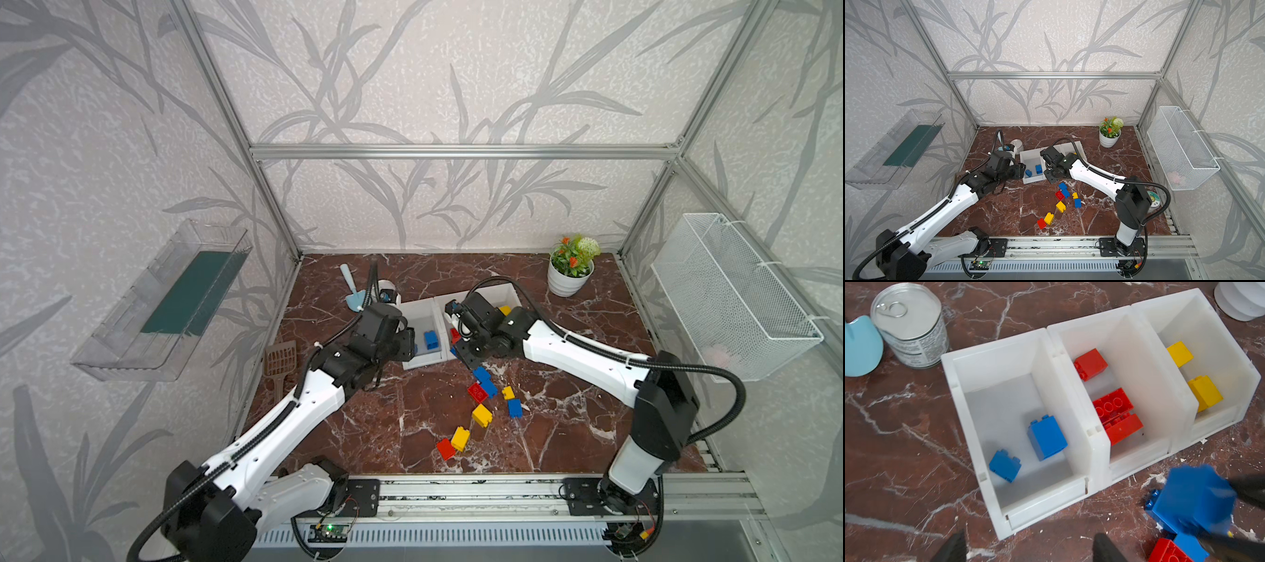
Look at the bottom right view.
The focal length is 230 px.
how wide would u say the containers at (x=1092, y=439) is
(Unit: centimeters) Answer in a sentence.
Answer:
The breadth of the containers at (x=1092, y=439) is about 18.4 centimeters.
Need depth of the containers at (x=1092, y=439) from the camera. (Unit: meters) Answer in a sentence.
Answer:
The range from the camera to the containers at (x=1092, y=439) is 0.230 meters.
